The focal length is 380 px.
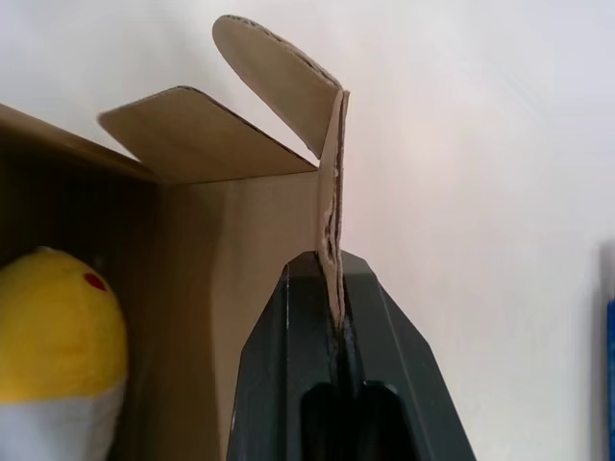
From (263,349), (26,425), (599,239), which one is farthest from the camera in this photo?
(599,239)

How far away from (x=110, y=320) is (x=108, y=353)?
11mm

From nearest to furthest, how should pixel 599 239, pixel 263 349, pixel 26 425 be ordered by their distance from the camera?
pixel 263 349, pixel 26 425, pixel 599 239

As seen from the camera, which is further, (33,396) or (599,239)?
(599,239)

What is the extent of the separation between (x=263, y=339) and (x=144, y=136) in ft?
0.314

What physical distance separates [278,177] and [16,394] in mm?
103

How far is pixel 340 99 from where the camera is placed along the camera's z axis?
7.1cm

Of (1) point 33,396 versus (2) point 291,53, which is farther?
(1) point 33,396

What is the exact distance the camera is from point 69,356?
119 mm

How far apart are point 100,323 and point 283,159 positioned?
83 millimetres

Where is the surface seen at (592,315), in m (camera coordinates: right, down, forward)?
(0.137, 0.039, 0.173)

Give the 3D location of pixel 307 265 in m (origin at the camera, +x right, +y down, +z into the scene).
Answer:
(0.002, 0.007, 0.080)

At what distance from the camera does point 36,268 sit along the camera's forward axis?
0.128m

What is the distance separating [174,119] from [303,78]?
5.3 cm

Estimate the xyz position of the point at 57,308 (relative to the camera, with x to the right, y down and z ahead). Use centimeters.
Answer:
(-7.8, 2.5, 12.2)

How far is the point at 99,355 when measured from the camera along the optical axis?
12.5 centimetres

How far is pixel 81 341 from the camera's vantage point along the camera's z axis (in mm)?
122

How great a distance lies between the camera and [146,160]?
14.4 centimetres

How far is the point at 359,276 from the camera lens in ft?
0.238

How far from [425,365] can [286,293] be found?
0.026 metres

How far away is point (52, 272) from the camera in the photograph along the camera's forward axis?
0.422 ft

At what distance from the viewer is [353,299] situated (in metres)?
0.067
